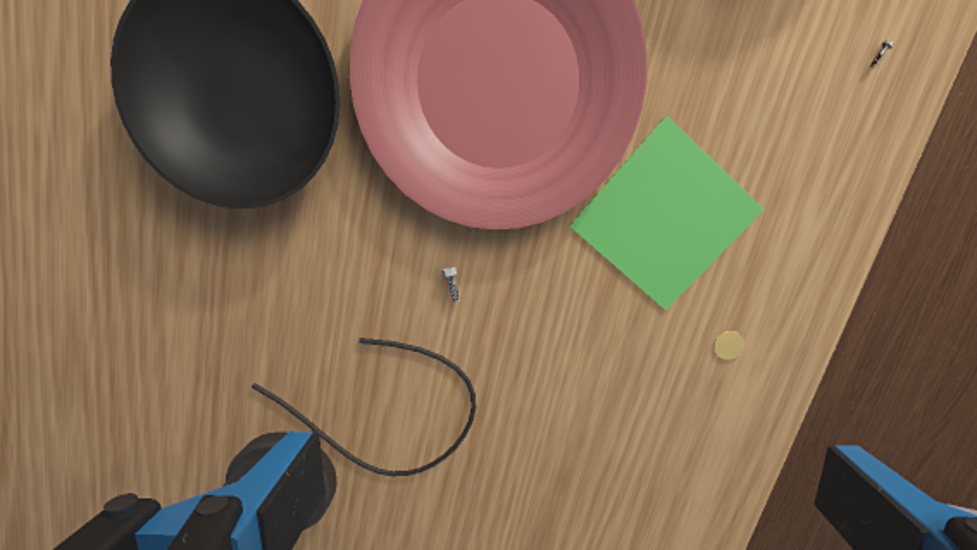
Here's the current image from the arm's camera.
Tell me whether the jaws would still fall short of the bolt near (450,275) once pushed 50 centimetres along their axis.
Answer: No
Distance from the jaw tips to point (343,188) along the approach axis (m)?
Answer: 0.287 metres
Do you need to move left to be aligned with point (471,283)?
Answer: Yes
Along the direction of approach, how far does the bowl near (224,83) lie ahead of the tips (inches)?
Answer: 11.2 inches
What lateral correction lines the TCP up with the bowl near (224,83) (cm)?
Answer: Left by 21.6 centimetres
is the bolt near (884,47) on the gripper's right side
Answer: Yes
